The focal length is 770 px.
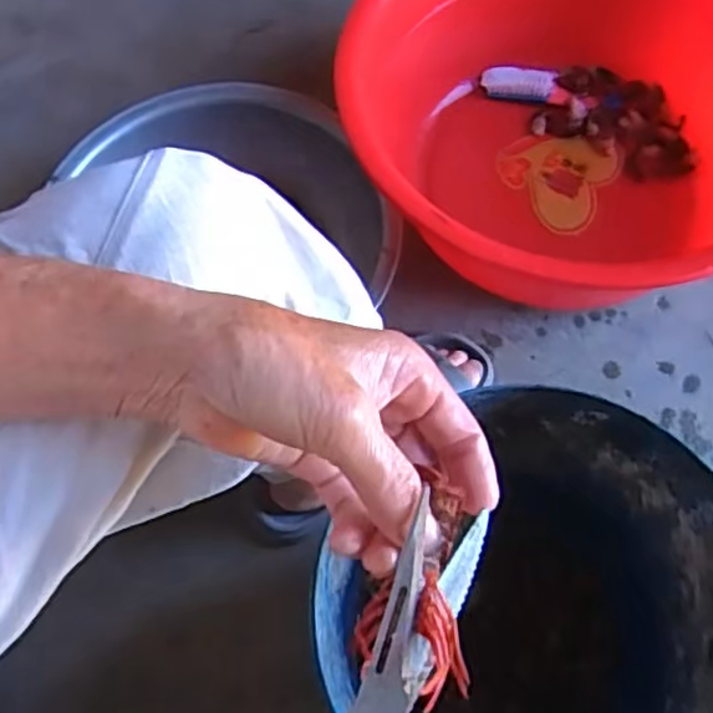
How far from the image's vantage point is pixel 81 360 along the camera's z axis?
0.268 m

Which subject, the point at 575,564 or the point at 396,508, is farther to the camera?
the point at 575,564

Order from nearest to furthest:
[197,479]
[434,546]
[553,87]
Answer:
1. [434,546]
2. [197,479]
3. [553,87]

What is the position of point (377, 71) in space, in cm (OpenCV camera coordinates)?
(2.2, -29.4, 77.5)

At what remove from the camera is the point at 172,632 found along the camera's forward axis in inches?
26.95

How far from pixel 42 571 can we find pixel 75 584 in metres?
0.389

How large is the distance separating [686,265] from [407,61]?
380 mm

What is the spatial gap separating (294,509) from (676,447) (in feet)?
1.151

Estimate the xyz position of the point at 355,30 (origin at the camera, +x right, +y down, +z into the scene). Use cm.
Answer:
(-0.1, -32.3, 74.3)

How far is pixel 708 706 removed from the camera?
465 millimetres

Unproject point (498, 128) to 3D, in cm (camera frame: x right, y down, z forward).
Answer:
(16.4, -26.3, 86.9)

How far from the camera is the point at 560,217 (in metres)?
0.829

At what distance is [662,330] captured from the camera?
0.776 m

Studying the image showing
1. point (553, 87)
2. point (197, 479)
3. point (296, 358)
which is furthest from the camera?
point (553, 87)

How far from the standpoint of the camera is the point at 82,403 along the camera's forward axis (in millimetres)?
276

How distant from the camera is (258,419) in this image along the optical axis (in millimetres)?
267

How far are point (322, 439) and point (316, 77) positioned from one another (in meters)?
0.734

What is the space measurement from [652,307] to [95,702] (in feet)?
2.105

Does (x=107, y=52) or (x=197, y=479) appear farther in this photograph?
(x=107, y=52)

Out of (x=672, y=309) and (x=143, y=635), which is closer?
(x=143, y=635)

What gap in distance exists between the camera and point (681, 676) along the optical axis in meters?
0.524

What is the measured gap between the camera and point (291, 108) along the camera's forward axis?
77.2cm

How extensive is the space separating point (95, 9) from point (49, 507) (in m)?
0.864
